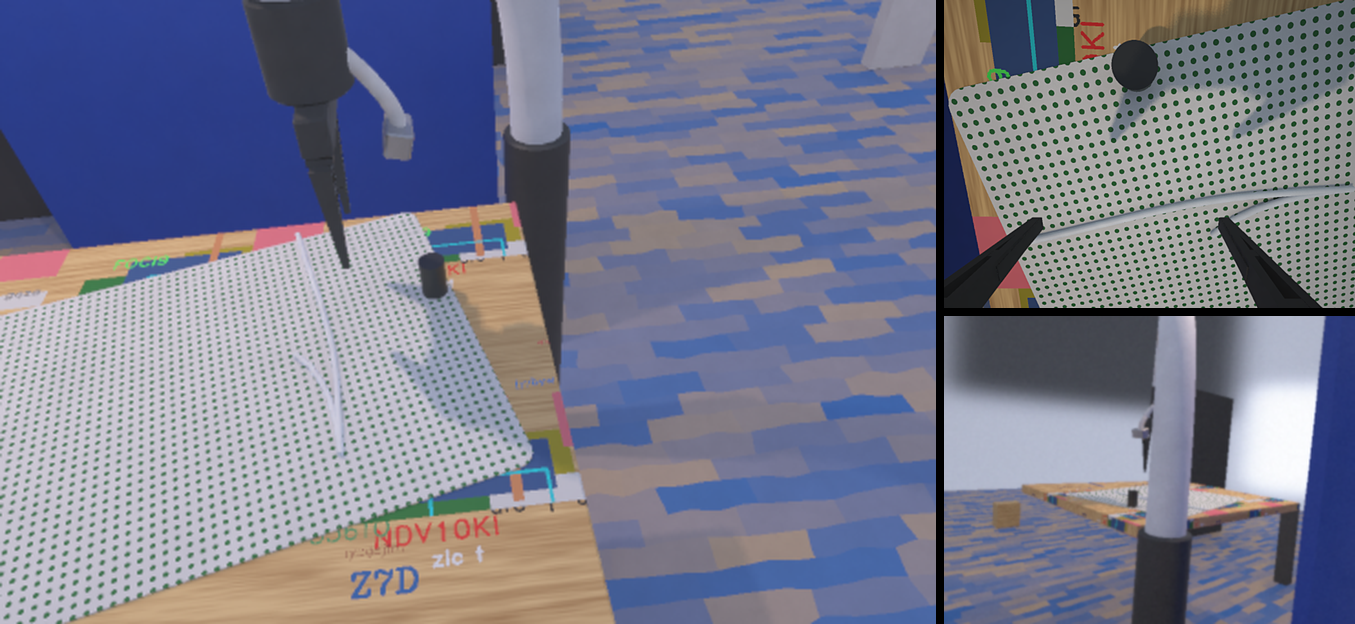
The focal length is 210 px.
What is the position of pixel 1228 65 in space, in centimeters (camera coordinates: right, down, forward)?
(6.1, -6.8, 16.3)

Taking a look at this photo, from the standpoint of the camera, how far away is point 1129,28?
156 mm

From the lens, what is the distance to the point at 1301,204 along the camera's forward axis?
0.20m

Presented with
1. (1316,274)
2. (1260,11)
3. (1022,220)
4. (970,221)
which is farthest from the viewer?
(970,221)

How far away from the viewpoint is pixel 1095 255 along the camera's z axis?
204 mm

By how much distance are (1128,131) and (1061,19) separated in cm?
9.5

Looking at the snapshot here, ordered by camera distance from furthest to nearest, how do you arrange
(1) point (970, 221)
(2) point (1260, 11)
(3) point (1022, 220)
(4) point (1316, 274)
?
1. (1) point (970, 221)
2. (4) point (1316, 274)
3. (3) point (1022, 220)
4. (2) point (1260, 11)

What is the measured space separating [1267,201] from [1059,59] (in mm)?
214

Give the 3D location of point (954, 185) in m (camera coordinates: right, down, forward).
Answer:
(-0.501, 0.081, 0.540)

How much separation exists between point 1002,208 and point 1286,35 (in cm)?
27.3

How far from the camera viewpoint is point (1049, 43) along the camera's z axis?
157 mm

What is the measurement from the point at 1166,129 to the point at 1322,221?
6.88 inches

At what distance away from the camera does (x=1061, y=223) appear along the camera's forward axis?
0.19 metres

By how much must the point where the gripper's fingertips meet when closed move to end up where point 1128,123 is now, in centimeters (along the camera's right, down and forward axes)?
(-0.8, -5.9, 6.8)

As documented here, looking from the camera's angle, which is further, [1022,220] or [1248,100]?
[1022,220]

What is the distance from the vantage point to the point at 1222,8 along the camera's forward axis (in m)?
0.15

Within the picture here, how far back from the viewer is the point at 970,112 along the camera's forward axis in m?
0.17

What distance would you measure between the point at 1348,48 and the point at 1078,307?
13.22 inches

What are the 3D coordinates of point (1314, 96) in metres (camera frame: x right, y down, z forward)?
(0.134, -0.047, 0.171)

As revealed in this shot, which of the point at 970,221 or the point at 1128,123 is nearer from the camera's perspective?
the point at 1128,123

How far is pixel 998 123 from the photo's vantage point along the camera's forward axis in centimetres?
16.9

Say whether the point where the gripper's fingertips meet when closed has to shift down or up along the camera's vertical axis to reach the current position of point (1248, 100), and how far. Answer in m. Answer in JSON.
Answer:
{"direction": "up", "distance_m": 0.077}

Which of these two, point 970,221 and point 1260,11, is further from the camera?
point 970,221

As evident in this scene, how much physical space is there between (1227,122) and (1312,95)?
7.1cm

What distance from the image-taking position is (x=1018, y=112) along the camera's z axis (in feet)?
0.55

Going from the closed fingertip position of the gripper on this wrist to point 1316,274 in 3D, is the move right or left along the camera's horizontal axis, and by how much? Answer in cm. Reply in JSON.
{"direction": "right", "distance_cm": 18.2}

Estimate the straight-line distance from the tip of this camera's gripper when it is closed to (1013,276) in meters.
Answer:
0.19
